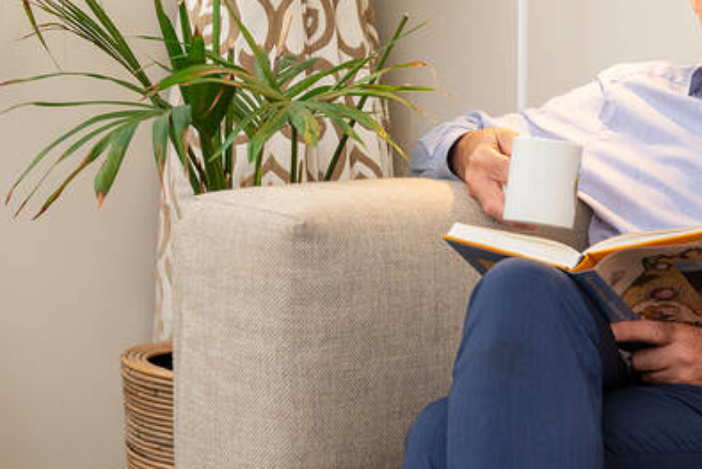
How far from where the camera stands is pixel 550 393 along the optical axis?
4.30ft

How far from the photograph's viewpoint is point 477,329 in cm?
140

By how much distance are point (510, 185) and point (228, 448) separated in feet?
1.53

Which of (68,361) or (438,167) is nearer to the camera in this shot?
(438,167)

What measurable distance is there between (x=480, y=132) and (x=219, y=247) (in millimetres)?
455

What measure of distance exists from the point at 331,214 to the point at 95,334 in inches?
44.9

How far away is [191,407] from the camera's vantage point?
5.78 feet

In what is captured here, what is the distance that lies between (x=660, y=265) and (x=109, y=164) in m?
0.85

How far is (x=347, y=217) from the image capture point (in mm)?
1688

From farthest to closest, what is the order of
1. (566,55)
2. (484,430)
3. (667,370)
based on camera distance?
1. (566,55)
2. (667,370)
3. (484,430)

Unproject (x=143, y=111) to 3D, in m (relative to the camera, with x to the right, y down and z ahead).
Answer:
(-0.31, -0.19, 2.11)

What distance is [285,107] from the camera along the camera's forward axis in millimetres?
2000

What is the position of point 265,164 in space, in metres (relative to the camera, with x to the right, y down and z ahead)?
(-0.15, -0.13, 2.55)

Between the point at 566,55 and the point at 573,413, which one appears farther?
the point at 566,55

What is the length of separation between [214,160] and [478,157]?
0.50 m

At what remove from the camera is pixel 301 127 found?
192 centimetres

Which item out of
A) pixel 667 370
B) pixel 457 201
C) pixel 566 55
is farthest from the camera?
pixel 566 55

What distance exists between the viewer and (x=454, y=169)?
200cm

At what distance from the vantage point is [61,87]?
2606 millimetres

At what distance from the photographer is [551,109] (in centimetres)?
209

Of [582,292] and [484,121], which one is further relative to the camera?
[484,121]

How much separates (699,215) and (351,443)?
0.57 meters

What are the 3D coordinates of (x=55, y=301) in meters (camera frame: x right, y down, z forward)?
(-0.54, 0.12, 2.64)
